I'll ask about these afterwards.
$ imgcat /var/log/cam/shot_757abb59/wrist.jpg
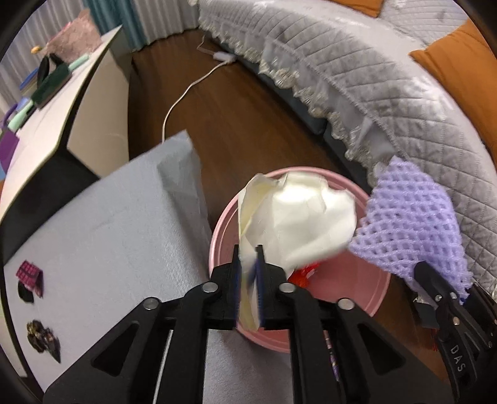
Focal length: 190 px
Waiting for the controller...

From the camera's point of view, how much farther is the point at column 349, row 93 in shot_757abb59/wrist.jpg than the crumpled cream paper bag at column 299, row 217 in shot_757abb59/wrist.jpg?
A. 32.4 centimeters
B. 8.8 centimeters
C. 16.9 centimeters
C
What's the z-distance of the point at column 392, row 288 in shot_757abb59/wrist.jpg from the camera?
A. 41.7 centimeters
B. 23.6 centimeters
A
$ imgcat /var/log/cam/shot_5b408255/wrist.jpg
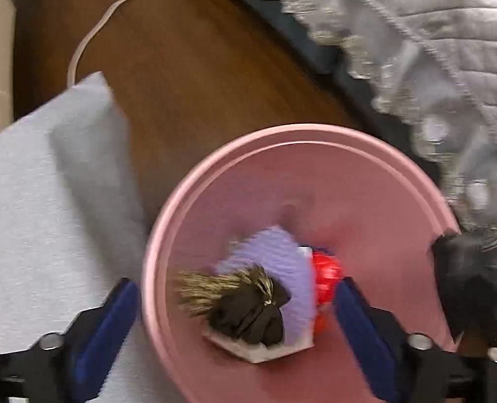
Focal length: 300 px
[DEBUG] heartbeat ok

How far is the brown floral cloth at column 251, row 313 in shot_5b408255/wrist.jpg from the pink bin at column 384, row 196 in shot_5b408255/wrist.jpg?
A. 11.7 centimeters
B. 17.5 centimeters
B
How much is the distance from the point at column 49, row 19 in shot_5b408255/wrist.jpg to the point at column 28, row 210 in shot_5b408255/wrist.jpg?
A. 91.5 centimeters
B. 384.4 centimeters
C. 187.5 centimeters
A
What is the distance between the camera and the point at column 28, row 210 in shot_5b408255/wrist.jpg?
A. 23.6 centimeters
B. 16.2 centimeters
B
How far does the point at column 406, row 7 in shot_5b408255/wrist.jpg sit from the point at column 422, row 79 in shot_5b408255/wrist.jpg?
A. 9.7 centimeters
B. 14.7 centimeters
A
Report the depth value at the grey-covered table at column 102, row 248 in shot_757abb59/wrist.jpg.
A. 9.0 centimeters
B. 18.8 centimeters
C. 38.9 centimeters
B
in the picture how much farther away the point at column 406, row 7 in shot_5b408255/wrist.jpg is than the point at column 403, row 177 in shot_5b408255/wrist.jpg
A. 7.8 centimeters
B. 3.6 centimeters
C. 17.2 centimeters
B
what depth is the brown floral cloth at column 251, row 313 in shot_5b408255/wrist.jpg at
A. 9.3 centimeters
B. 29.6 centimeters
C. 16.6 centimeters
B
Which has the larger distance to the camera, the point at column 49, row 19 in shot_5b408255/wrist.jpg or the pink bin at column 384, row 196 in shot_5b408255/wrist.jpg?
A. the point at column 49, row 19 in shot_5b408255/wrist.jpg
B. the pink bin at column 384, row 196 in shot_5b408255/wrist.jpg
A
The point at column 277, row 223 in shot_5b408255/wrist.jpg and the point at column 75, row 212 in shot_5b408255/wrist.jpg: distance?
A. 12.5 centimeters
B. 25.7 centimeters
B
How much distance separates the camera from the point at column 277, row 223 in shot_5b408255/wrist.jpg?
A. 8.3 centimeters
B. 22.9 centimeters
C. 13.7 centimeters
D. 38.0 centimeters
D
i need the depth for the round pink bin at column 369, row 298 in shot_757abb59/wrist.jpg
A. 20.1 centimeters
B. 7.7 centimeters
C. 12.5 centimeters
A
